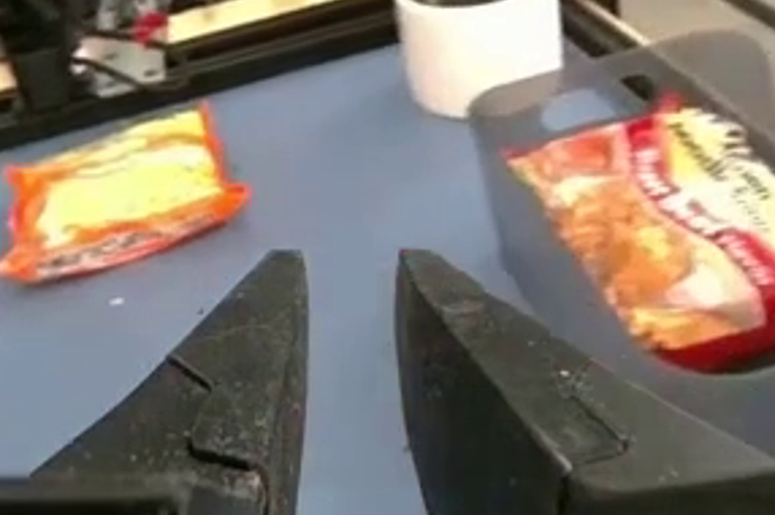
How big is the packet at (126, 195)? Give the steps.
Physical size ≈ 12.1 cm
Edges: (14, 232), (220, 165)
Apparent size = √((220 - 14)² + (232 - 165)²) = 217 px
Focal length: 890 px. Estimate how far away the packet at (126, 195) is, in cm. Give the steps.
Depth = focal length × physical size / apparent size = 890 × 12.1 / 217 = 49.6 cm
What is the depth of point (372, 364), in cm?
38.2
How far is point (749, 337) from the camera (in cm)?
32.2
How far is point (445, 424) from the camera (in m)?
0.083
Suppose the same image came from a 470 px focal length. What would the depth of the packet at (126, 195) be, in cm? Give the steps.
Depth = focal length × physical size / apparent size = 470 × 12.1 / 217 = 26.2 cm
